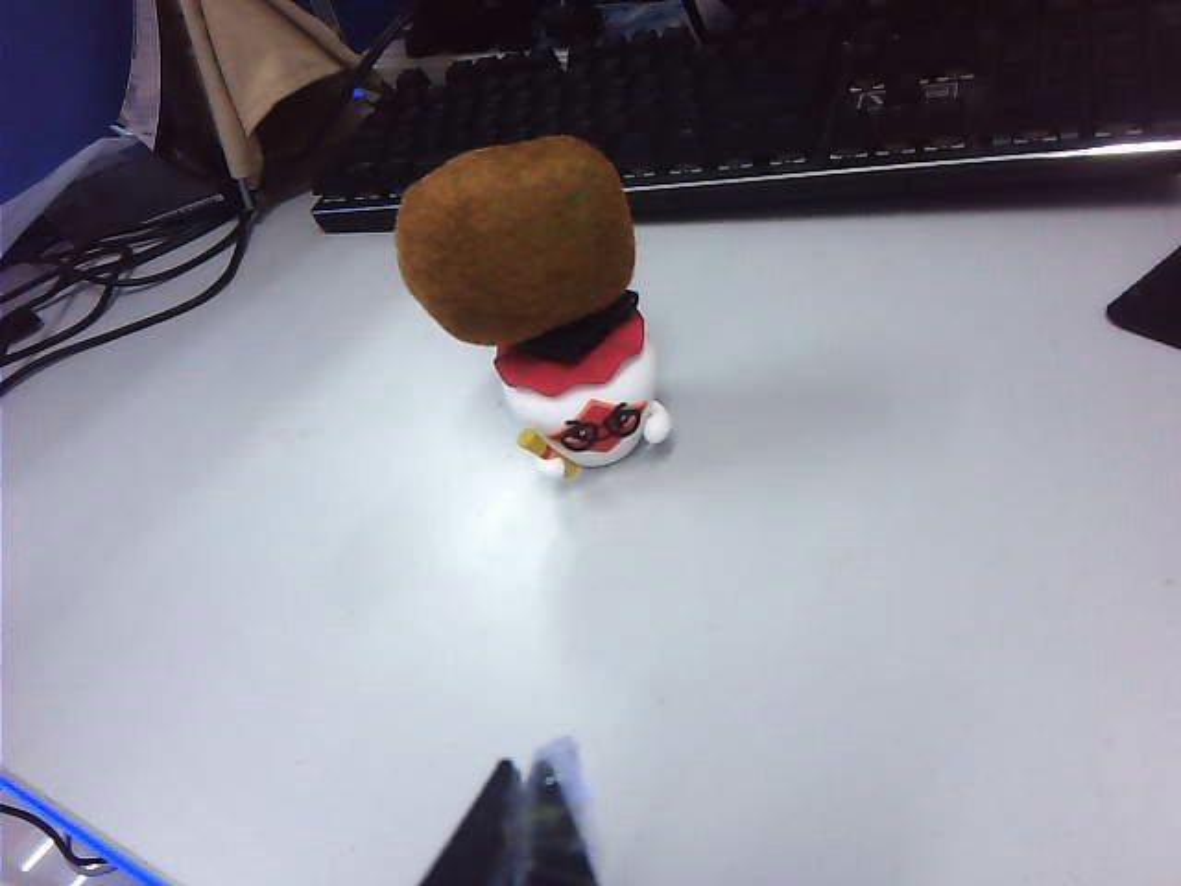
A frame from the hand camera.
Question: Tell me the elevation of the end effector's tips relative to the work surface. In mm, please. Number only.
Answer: 114

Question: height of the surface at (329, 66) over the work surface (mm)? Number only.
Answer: 66

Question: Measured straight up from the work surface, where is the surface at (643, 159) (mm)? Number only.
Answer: 30

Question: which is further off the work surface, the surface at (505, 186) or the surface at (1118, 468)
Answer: surface at (505, 186)

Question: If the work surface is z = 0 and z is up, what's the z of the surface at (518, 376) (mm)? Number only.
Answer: 46

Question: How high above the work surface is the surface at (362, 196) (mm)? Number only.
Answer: 21

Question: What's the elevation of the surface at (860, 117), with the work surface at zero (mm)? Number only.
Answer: 34

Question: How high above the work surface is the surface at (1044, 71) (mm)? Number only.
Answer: 39

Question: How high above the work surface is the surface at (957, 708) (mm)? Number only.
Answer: 0

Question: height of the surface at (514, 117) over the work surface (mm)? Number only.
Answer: 39

